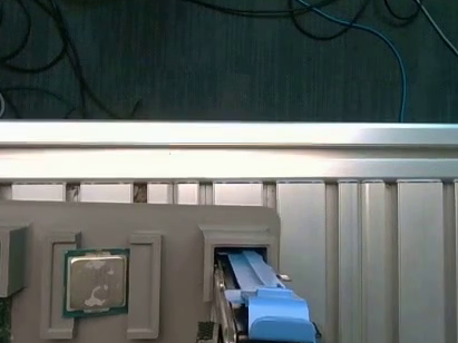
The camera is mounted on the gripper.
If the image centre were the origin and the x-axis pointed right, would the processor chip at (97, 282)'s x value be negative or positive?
negative
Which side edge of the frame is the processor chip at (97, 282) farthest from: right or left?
right
